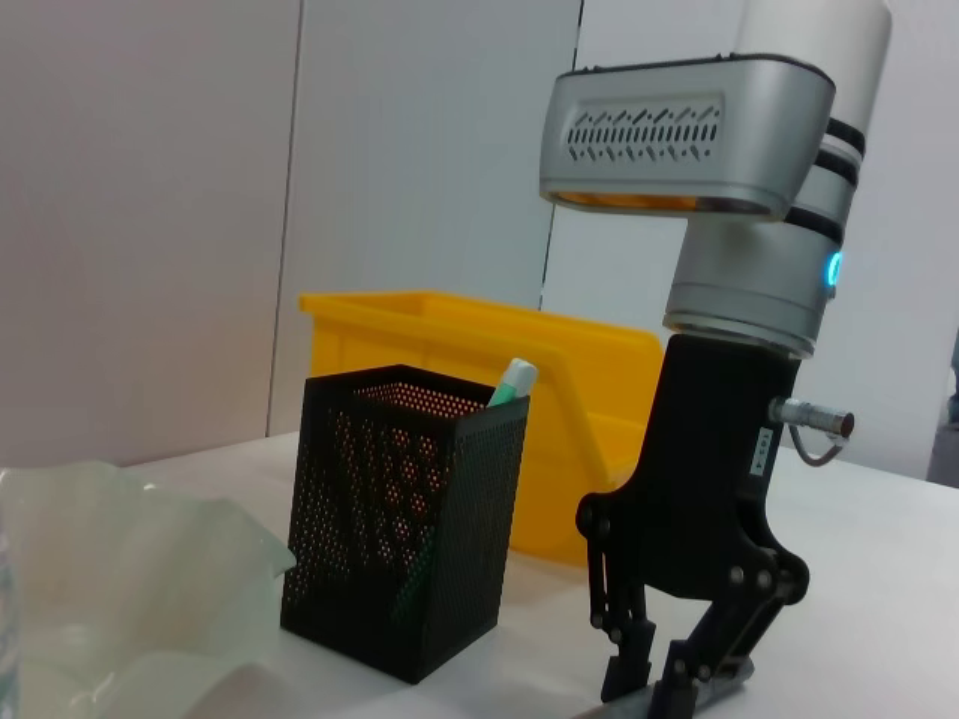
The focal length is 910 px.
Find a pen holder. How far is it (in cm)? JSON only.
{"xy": [406, 517], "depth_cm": 35.9}
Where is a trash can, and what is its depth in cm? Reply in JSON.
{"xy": [451, 352], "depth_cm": 51.3}
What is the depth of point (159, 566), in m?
0.371
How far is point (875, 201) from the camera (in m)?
0.844
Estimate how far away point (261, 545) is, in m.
0.347
